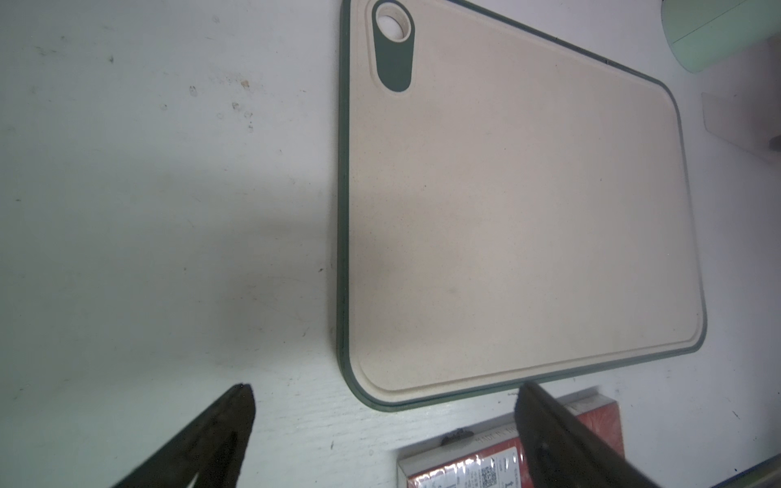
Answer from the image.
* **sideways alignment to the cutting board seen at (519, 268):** Right by 0.104 m.
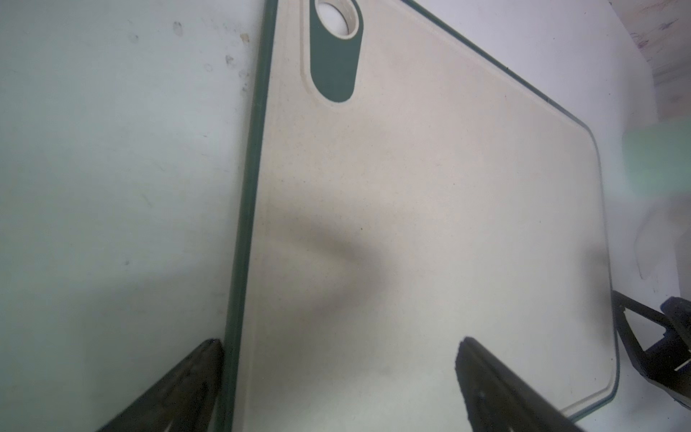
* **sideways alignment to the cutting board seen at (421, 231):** Right by 0.047 m.
